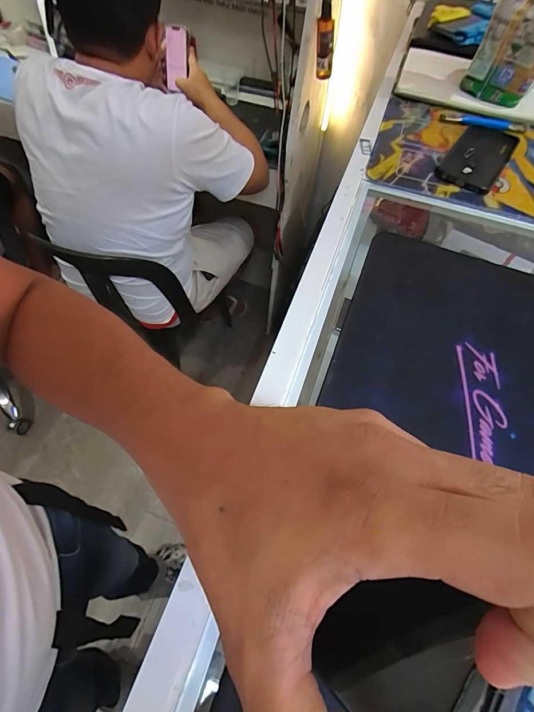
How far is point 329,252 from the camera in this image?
40.9cm

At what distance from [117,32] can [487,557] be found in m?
0.894

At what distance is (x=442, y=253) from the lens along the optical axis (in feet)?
1.376

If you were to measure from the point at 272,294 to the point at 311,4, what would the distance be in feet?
2.803

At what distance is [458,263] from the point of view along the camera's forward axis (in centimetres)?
40.9

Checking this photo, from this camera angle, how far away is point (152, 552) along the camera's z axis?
1.154 m

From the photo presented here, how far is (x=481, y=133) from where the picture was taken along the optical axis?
546 mm

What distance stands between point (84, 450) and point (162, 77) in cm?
123.3

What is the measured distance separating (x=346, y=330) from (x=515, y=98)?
1.790 feet

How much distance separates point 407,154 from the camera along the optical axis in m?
0.516

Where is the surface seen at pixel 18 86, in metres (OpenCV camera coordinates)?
(-0.496, -0.538, 0.708)

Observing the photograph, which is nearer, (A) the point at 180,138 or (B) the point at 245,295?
(A) the point at 180,138

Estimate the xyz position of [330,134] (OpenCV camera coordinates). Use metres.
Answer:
(0.227, -0.796, 1.276)

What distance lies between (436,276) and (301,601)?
1.240 feet

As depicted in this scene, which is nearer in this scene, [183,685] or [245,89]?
[183,685]

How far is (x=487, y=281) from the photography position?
1.268 feet

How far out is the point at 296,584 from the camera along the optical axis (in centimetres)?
10.8

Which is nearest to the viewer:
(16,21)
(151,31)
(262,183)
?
(151,31)

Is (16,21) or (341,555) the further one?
(16,21)

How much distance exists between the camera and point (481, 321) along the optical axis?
1.209 feet

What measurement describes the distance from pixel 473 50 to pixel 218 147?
509 millimetres

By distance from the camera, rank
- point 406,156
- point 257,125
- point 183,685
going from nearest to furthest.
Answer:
point 183,685
point 406,156
point 257,125

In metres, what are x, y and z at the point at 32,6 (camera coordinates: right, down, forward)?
(-0.754, -1.126, 1.144)
